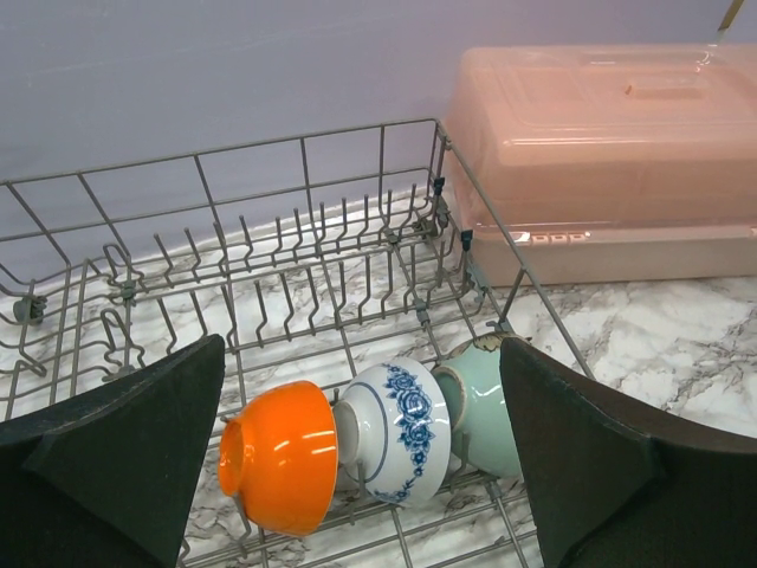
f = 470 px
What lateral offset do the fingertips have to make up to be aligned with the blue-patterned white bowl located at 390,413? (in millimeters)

right by 13 mm

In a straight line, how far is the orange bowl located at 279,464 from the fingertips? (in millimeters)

around 206 mm

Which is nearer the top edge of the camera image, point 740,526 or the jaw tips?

the jaw tips

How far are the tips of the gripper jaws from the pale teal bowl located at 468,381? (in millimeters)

around 223 mm

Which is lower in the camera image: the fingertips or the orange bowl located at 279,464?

the orange bowl located at 279,464

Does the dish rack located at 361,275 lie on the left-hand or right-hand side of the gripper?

left

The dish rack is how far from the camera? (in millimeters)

around 583 mm

